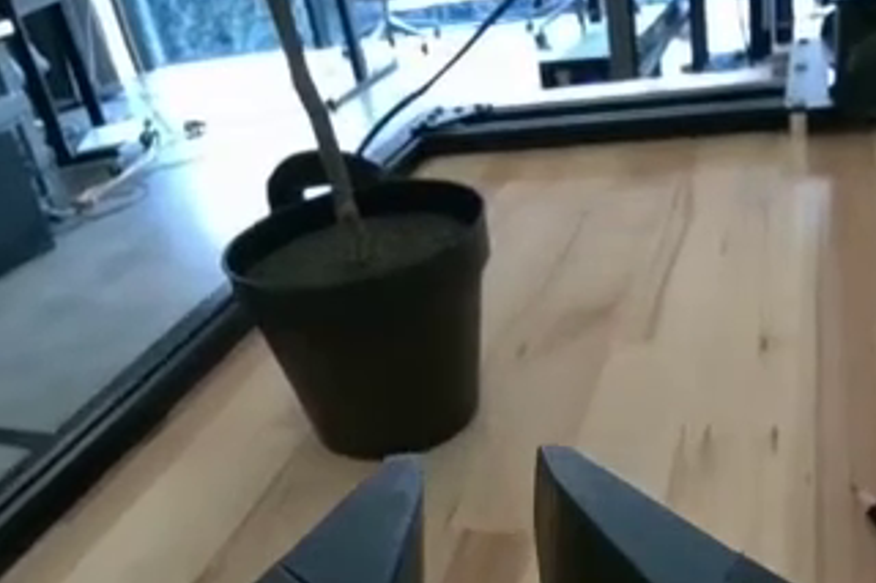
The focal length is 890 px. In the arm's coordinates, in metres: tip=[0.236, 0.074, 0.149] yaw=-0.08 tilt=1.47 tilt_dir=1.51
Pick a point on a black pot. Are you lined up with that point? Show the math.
Black pot: at (365, 327)
Going straight down, the gripper lands: below the picture
Error right in the picture ≈ -0.038 m
Error up in the picture ≈ 0.236 m
Picture right, in the arm's axes = (cos(yaw), sin(yaw)) = (cos(-0.08), sin(-0.08)) = (0.997, -0.080)
Picture up, in the arm's axes = (-sin(yaw), cos(yaw)) = (0.080, 0.997)
Move = error right × picture right + error up × picture up = -0.038 × (0.997, -0.080) + 0.236 × (0.080, 0.997) = (-0.019, 0.238) m
New position = tip + move = (0.236, 0.074) + (-0.019, 0.238) = (0.217, 0.312) m
Length of the move = √((-0.019)² + 0.238²) = 0.239 m
Lined up (within 0.02 m)? 0.239 ≥ 0.02, so no
